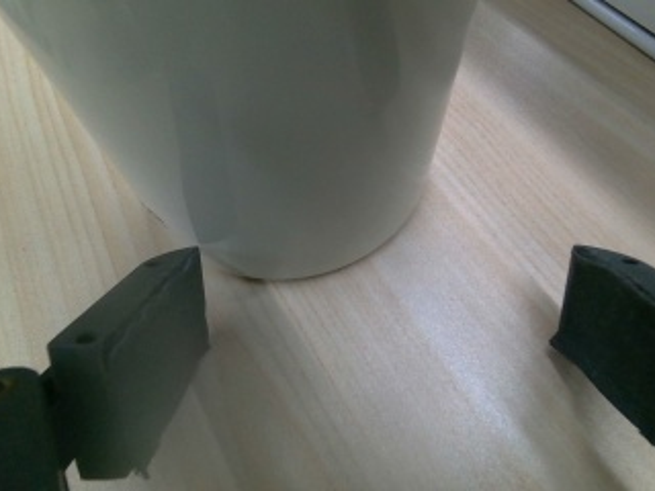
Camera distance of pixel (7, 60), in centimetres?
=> Roughly 17 centimetres from the viewpoint.
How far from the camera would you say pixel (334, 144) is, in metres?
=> Maybe 0.08 metres.
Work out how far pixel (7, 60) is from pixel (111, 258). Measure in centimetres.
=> About 10 centimetres apart.
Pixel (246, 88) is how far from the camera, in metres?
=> It's 0.06 metres away.
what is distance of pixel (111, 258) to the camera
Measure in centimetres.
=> Its depth is about 13 centimetres.
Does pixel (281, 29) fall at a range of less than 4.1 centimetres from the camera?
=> No
